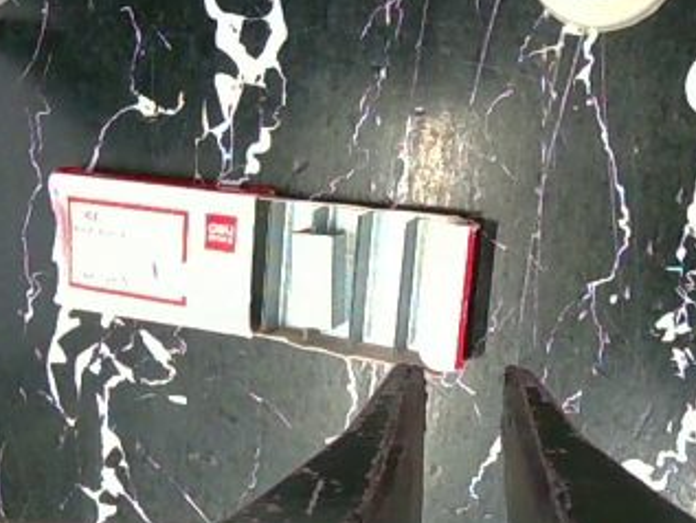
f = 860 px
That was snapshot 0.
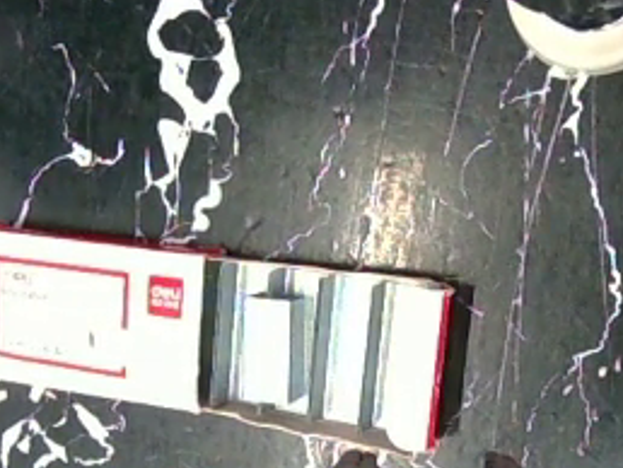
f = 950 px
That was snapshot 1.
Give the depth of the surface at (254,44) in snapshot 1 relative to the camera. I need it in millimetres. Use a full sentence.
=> The distance from the camera to the surface at (254,44) in snapshot 1 is 235 millimetres.
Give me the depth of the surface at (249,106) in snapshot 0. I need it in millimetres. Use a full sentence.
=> The range from the camera to the surface at (249,106) in snapshot 0 is 243 millimetres.
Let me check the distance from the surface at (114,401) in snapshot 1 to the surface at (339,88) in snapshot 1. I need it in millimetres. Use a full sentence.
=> The surface at (339,88) in snapshot 1 lies at a distance from the surface at (114,401) in snapshot 1 of about 103 millimetres.
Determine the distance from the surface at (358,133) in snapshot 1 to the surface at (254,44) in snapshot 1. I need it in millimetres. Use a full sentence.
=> The actual distance between the surface at (358,133) in snapshot 1 and the surface at (254,44) in snapshot 1 is close to 34 millimetres.
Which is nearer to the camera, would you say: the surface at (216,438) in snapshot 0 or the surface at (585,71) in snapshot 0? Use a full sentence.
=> Of the surface at (585,71) in snapshot 0 and the surface at (216,438) in snapshot 0, the one nearer the lens is the surface at (585,71) in snapshot 0.
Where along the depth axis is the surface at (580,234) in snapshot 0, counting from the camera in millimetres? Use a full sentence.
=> The range from the camera to the surface at (580,234) in snapshot 0 is 208 millimetres.
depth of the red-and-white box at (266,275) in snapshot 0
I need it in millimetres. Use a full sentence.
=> The distance between the lens and the red-and-white box at (266,275) in snapshot 0 is 239 millimetres.
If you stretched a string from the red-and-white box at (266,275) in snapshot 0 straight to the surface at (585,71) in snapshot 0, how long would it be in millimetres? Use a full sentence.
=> The surface at (585,71) in snapshot 0 lies at a distance from the red-and-white box at (266,275) in snapshot 0 of about 100 millimetres.
